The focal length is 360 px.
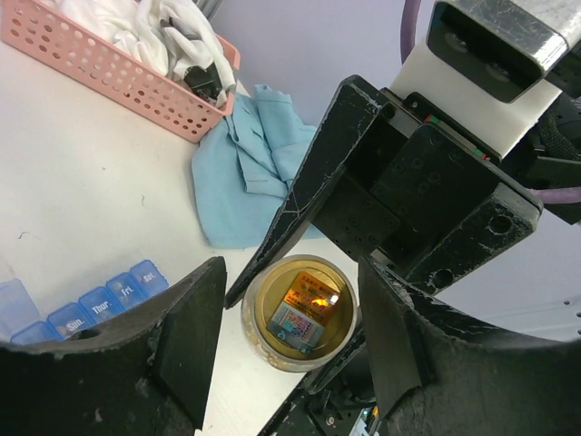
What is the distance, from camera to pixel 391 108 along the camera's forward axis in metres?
0.158

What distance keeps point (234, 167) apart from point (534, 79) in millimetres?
487

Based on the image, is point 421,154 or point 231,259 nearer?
point 421,154

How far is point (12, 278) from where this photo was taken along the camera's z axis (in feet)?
1.034

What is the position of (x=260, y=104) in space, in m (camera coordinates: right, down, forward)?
(-0.067, -0.210, 0.655)

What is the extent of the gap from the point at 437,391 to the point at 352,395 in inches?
18.35

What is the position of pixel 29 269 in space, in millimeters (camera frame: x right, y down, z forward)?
(-249, 49, 327)

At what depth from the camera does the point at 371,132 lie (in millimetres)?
175

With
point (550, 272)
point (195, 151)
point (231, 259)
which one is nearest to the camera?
point (231, 259)

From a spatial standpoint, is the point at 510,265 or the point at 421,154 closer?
the point at 421,154

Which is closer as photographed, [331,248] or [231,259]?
[231,259]

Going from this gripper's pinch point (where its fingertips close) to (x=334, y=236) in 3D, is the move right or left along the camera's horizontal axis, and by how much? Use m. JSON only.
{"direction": "right", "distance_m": 0.025}

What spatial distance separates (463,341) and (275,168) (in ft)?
1.938

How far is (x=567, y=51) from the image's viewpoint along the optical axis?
103 mm

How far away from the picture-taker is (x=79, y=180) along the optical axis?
0.404 m

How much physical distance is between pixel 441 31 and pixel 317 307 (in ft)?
0.351

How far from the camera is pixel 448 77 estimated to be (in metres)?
0.146

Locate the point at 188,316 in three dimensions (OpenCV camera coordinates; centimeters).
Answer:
(-2.9, 2.7, 9.4)

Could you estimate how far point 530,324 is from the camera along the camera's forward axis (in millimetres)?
383

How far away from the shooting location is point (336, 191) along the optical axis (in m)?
0.194

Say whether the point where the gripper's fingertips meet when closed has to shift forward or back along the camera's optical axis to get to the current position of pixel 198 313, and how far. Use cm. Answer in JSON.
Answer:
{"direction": "back", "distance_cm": 4.5}

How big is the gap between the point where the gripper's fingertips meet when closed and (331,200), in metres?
0.062

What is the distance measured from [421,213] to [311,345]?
84 millimetres

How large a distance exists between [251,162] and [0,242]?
1.165ft

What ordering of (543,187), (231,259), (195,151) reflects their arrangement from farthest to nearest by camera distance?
(195,151) → (231,259) → (543,187)

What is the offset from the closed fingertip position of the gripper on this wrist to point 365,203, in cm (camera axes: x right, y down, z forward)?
(3.9, -2.7, 3.6)

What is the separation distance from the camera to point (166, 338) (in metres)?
0.079
